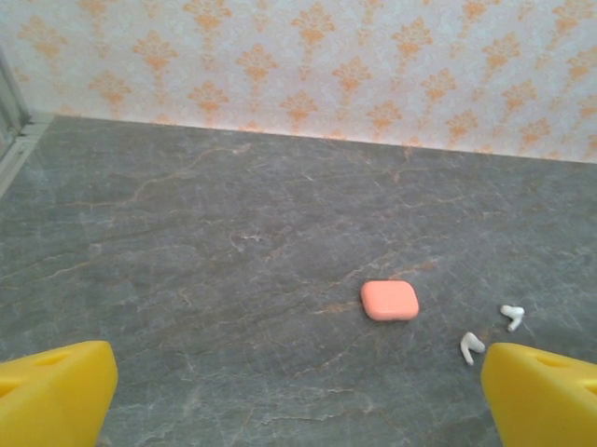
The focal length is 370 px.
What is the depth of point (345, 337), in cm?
37.1
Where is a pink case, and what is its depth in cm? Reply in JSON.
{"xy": [389, 300], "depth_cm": 38.6}
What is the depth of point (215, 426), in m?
0.301
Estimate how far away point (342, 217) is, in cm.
48.6
